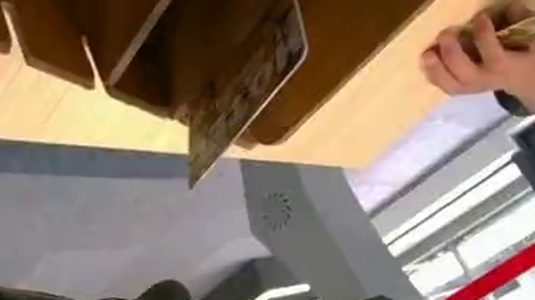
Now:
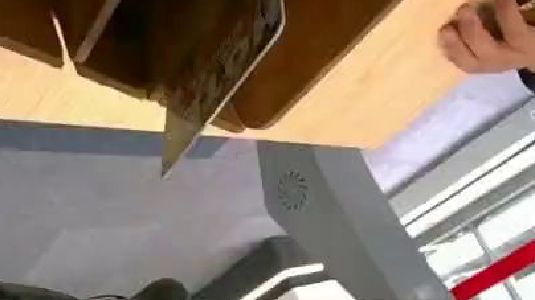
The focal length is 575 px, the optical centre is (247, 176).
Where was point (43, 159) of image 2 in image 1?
[26, 181]
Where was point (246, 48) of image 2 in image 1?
[270, 71]
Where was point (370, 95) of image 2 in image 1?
[356, 116]
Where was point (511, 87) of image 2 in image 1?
[487, 109]
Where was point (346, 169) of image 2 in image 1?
[328, 188]
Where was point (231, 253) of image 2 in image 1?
[214, 274]
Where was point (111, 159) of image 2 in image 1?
[95, 180]
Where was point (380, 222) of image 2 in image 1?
[363, 238]
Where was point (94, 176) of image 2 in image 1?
[78, 198]
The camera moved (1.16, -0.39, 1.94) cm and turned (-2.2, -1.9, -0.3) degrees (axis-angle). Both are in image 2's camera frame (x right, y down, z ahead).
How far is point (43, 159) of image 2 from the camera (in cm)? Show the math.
In image 1: (26, 181)
Lens distortion: small
Without the rotation = (26, 181) rotated by (2.2, 1.9, 0.3) degrees = (48, 158)
Shift in x = 48 - 43 = 5 px, too small to triangulate
Depth ~ 199.0 cm
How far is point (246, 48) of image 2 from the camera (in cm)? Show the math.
In image 1: (270, 71)
Lens distortion: small
Without the rotation = (270, 71) rotated by (2.2, 1.9, 0.3) degrees = (290, 48)
Shift in x = 290 - 246 = 44 px
Pixels from centre = 290 - 247 = 43 px
Depth = (focal length * move right - pixels from centre * move ahead) / shift = (575 * 1.16 - 43 * 1.94) / 44 = (667 - 83.42) / 44 = 583.58 / 44 = 13.3 cm
